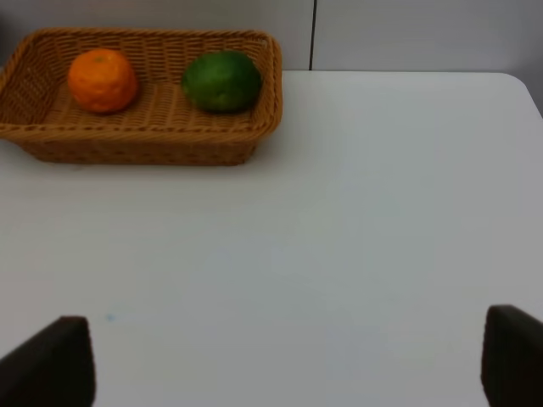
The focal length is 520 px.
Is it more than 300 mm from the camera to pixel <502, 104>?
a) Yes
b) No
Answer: a
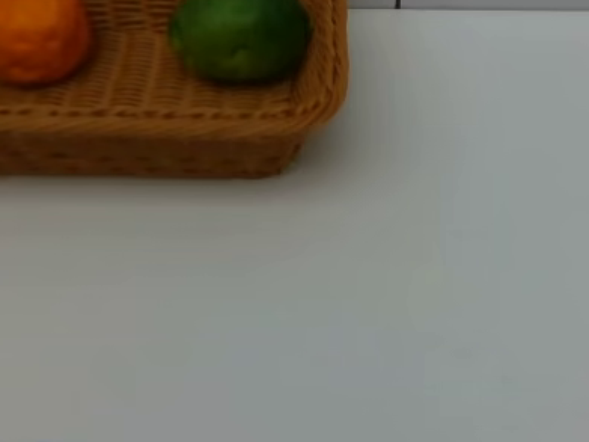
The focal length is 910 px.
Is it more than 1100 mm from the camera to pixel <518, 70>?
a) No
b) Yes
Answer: a
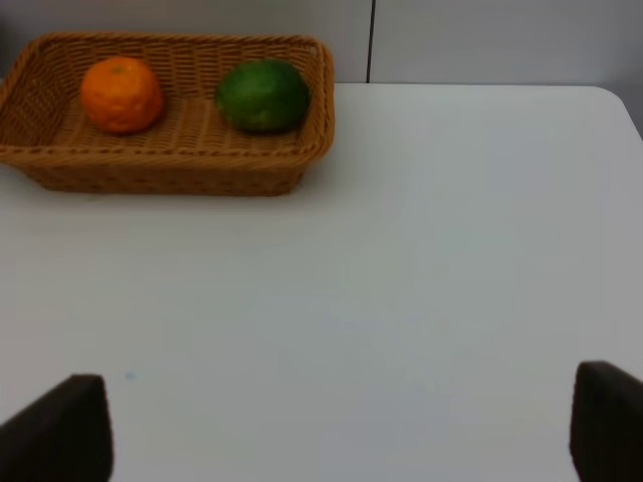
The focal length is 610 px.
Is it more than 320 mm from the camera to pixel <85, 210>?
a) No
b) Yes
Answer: b
